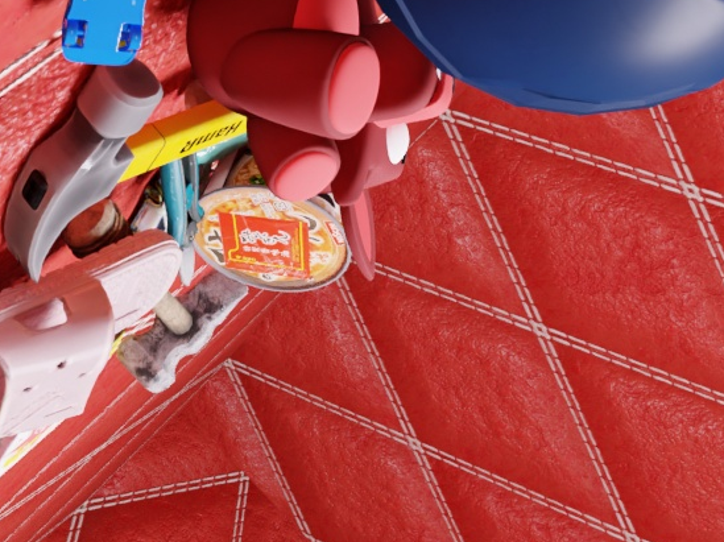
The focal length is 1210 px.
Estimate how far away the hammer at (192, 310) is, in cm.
91.2
